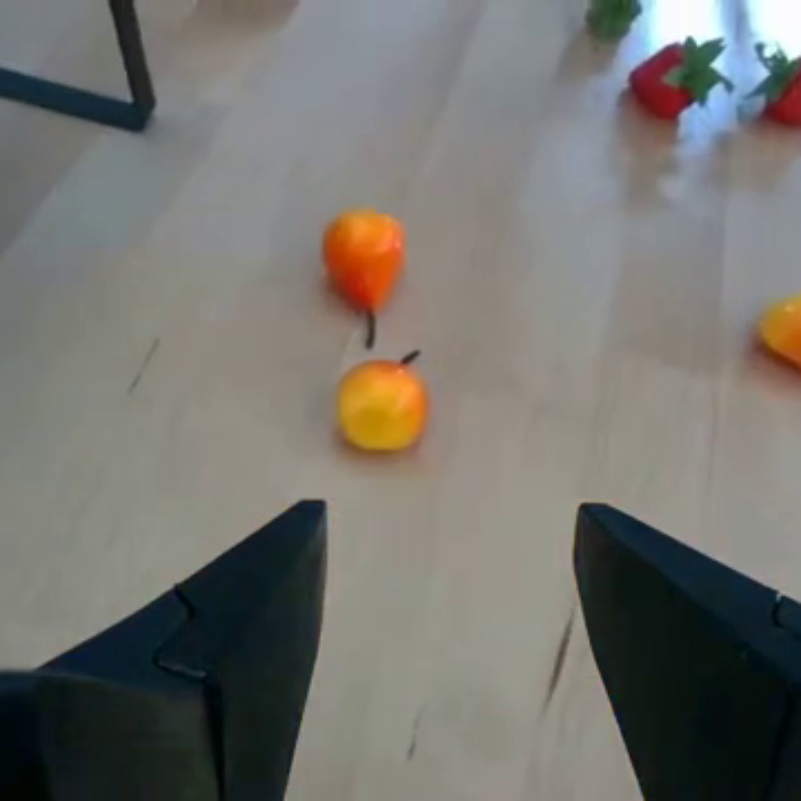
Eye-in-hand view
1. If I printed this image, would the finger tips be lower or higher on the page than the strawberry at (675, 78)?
lower
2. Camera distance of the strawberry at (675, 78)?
34.2 cm
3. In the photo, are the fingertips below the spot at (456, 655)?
no
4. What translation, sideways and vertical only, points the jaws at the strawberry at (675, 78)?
12.9 cm right, 8.7 cm up
